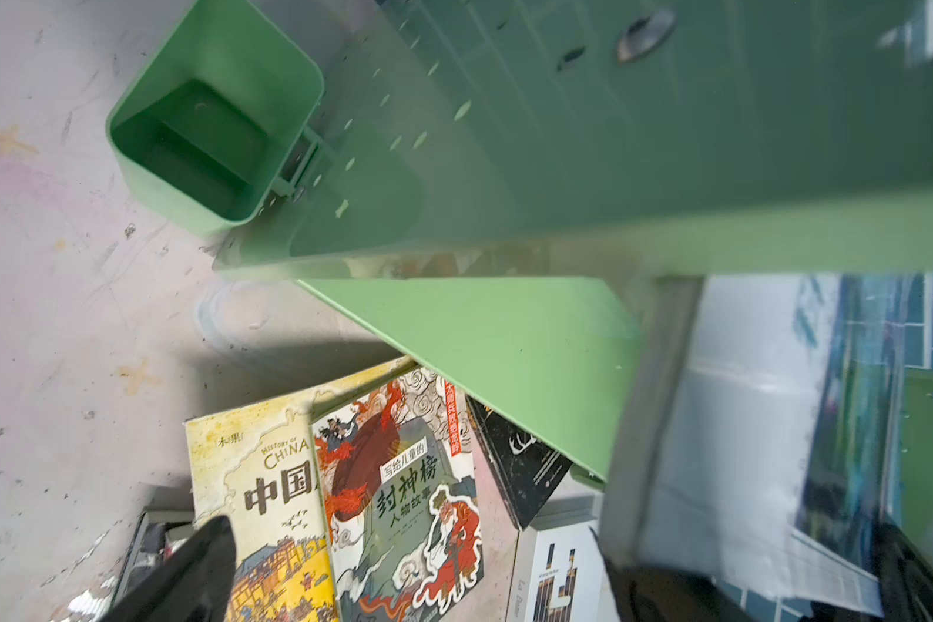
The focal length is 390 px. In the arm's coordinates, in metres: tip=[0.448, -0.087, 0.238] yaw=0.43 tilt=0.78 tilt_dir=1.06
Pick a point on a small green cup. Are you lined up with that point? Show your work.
Small green cup: pixel (212, 119)
Where the gripper would land if lowered straight down: (207, 373)
Error right in the picture ≈ 0.002 m
Error up in the picture ≈ 0.154 m
Picture right, in the arm's axes = (cos(yaw), sin(yaw)) = (cos(0.43), sin(0.43)) = (0.909, 0.417)
Picture up, in the arm's axes = (-sin(yaw), cos(yaw)) = (-0.417, 0.909)
Move = error right × picture right + error up × picture up = 0.002 × (0.909, 0.417) + 0.154 × (-0.417, 0.909) = (-0.062, 0.141) m
New position = tip + move = (0.448, -0.087) + (-0.062, 0.141) = (0.386, 0.054) m
Length of the move = √((-0.062)² + 0.141²) = 0.154 m
Lined up (within 0.02 m)? 0.154 ≥ 0.02, so no
